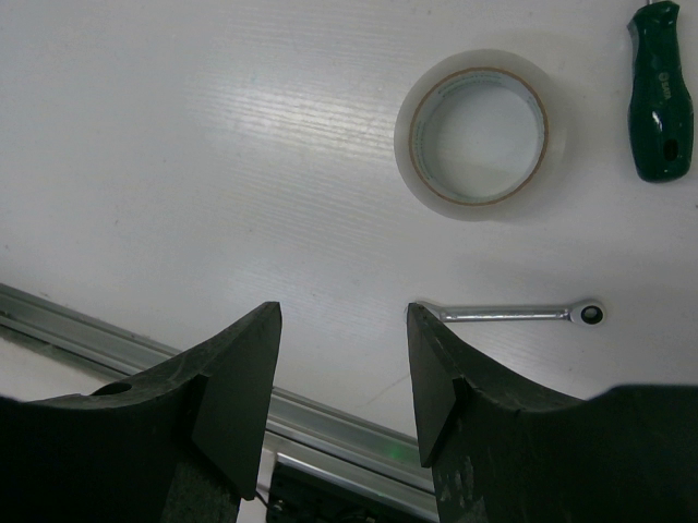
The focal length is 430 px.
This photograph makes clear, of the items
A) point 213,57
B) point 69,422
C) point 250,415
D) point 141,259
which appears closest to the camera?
point 69,422

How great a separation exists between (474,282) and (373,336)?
9.2cm

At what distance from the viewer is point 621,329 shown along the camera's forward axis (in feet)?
0.945

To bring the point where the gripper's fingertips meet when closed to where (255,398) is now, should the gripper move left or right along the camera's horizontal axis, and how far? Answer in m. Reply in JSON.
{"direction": "left", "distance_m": 0.022}

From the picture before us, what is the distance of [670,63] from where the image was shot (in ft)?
0.761

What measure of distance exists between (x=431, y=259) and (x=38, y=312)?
0.436 meters

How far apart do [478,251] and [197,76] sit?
0.262 meters

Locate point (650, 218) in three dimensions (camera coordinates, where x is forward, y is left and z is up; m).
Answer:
(0.269, -0.186, 0.025)

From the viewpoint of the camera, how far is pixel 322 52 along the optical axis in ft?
1.020

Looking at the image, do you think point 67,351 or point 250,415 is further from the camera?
point 67,351

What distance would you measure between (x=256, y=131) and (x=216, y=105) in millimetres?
42

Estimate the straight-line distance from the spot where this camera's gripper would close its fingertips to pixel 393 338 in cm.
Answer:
20.0

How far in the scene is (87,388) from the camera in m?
0.456

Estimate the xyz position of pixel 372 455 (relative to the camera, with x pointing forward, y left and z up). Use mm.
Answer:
(374, -12, -174)

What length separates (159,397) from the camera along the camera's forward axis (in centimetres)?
6.8

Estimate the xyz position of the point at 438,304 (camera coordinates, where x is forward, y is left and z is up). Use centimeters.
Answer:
(32.4, -6.1, -3.5)

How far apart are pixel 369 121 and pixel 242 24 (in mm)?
126

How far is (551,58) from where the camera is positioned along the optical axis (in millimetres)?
267

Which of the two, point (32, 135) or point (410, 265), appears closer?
point (410, 265)

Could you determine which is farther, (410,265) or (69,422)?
(410,265)

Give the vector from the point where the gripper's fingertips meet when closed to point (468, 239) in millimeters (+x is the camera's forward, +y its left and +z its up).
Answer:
(158, -84, 33)

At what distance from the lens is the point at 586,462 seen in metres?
0.038

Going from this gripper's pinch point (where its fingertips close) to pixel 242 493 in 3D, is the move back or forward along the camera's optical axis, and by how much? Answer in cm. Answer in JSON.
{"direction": "back", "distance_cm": 4.5}

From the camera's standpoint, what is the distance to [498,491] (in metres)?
0.060

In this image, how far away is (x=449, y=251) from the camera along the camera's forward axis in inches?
12.31

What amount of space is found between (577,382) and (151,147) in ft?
1.290

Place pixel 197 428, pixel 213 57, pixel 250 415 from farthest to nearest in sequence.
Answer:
pixel 213 57 → pixel 250 415 → pixel 197 428
